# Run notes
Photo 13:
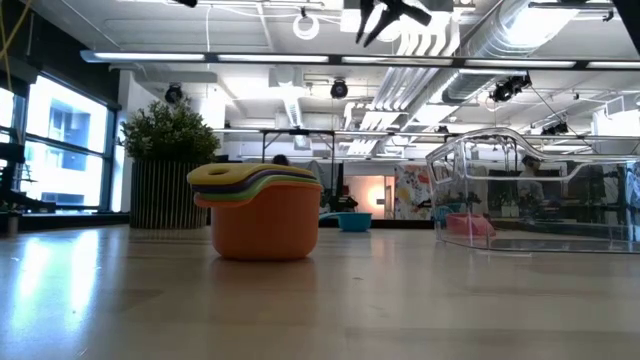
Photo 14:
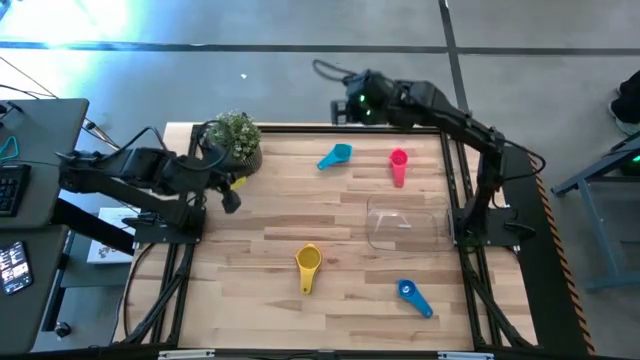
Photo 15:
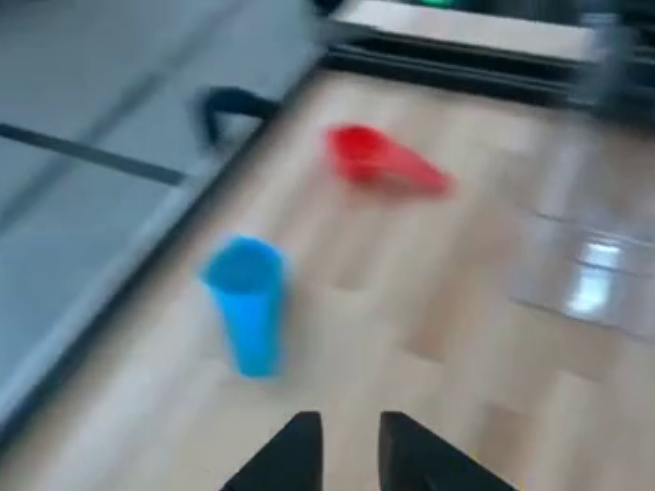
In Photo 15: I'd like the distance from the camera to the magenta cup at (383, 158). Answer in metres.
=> 0.606 meters.
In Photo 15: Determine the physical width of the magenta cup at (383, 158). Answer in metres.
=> 0.052 meters.
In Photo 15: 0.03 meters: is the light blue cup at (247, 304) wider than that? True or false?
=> True.
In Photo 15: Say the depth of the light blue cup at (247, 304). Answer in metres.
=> 0.497 meters.
